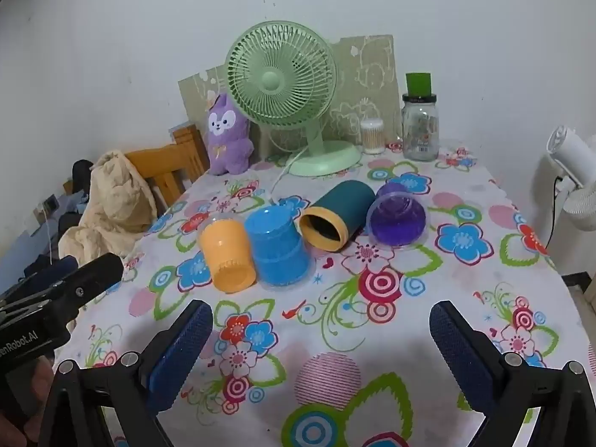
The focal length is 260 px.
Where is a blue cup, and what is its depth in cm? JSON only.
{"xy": [280, 256], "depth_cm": 28.4}
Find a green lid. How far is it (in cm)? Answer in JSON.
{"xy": [418, 81], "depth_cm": 43.5}
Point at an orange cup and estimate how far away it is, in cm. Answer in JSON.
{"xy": [224, 243], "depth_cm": 29.6}
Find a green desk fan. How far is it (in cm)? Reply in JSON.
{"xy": [280, 68], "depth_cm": 38.4}
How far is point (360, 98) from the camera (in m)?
0.591
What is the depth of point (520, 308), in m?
0.207
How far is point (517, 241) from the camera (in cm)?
28.3
